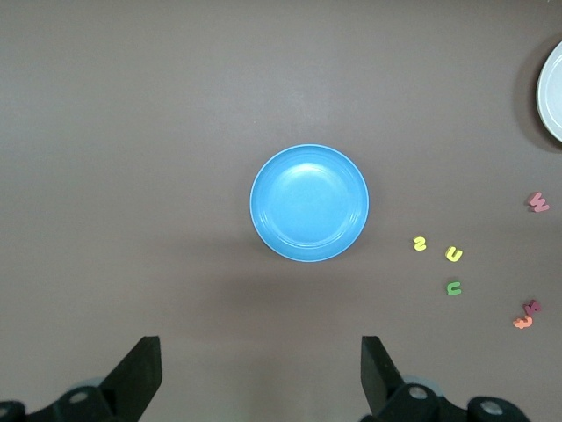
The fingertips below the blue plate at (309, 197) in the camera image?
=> Yes
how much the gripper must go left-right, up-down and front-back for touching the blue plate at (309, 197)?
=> Right 5.4cm, up 5.5cm, forward 42.5cm
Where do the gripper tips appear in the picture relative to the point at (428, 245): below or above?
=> Below
